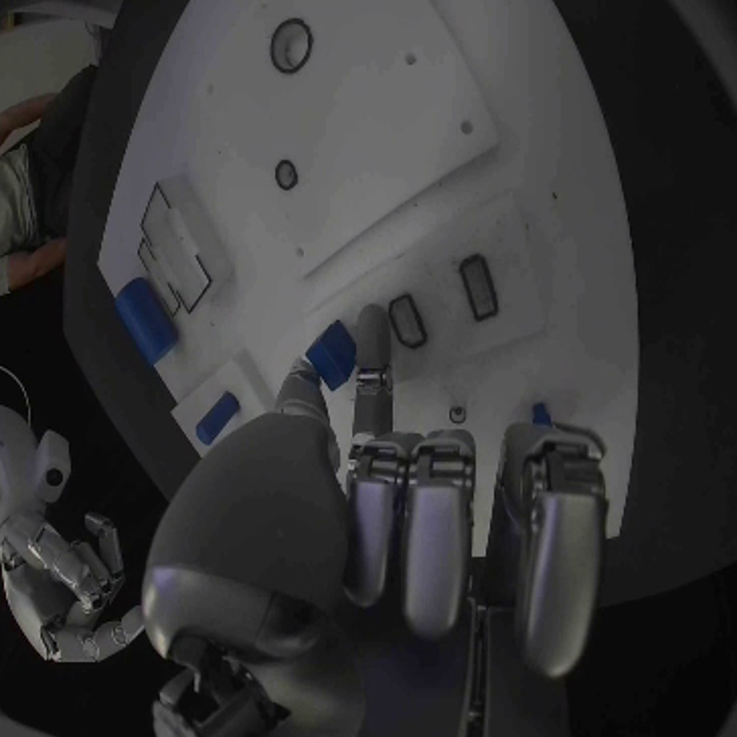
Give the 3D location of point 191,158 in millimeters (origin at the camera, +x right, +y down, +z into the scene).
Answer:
(-100, -104, 126)

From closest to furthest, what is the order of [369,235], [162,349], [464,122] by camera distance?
[464,122], [369,235], [162,349]

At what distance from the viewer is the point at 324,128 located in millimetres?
101

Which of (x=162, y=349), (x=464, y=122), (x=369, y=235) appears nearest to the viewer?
(x=464, y=122)

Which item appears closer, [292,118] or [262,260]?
[292,118]

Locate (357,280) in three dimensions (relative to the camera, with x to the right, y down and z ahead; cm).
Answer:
(-0.5, -3.4, 13.2)

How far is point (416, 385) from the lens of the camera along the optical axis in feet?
0.489

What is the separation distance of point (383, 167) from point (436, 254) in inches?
1.40

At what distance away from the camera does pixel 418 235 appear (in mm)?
117

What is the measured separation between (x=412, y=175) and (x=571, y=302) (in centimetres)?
8.1

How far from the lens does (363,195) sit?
0.110 metres

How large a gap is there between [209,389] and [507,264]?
20.6cm

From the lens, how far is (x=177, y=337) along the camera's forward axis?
19.2 centimetres

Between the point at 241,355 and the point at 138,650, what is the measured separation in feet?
3.550

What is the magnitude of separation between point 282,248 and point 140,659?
1169 millimetres

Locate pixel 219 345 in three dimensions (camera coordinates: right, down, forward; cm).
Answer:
(-10.8, -1.6, 18.3)

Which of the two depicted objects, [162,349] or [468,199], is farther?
[162,349]

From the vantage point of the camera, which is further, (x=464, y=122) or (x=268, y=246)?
(x=268, y=246)

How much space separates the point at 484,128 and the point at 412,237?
48 millimetres

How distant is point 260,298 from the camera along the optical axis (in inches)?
6.13

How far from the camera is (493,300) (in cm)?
11.2

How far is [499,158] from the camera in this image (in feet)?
0.308

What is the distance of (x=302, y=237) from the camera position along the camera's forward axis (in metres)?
0.125
